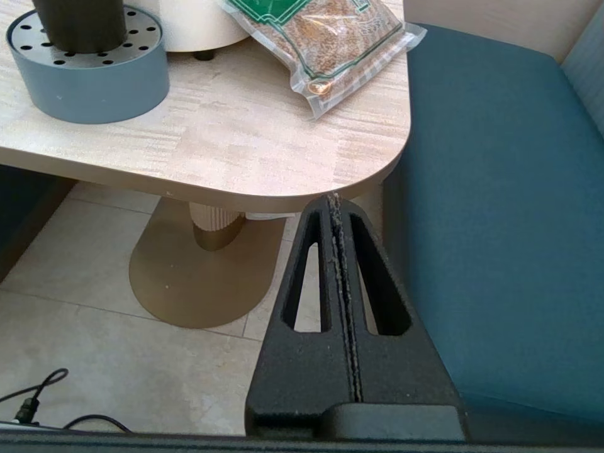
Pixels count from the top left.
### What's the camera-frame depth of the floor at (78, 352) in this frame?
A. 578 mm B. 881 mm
B

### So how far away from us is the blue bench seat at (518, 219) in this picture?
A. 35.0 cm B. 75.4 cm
B

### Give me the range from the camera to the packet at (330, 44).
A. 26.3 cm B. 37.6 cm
B

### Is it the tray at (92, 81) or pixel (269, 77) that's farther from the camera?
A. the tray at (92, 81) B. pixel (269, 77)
B

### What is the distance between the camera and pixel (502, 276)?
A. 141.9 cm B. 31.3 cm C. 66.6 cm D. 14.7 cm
C

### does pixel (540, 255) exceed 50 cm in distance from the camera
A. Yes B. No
A

